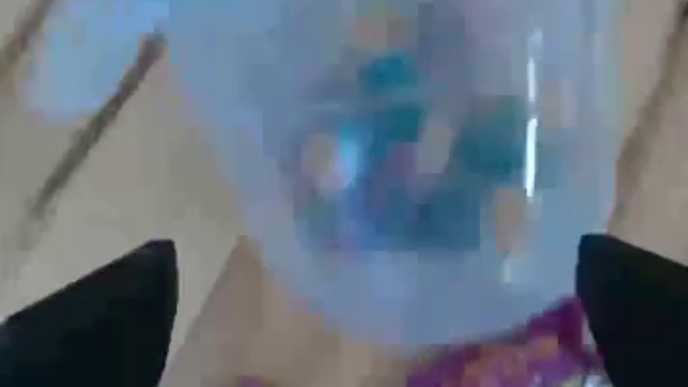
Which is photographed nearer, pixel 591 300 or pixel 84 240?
pixel 591 300

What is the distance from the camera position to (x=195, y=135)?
0.166m

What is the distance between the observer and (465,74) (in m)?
0.180

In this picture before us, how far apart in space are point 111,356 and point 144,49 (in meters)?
0.103

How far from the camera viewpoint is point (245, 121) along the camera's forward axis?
0.169 meters

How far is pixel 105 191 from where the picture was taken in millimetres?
161

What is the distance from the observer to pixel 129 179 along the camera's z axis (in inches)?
6.40

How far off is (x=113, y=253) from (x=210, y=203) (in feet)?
0.093

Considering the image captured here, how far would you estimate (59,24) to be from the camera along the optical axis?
0.513ft

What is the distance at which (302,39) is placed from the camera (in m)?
0.170

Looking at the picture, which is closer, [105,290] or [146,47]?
[105,290]

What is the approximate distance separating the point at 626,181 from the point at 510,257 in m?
0.043

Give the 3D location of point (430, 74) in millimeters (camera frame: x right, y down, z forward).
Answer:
(24, -34, 178)

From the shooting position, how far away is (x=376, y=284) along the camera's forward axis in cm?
18.0

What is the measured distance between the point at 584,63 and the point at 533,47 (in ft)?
0.054

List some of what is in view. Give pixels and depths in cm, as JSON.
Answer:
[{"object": "tipped bowl", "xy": [405, 107], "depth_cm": 17.7}]

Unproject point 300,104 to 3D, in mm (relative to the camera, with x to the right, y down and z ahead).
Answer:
(-12, -25, 172)
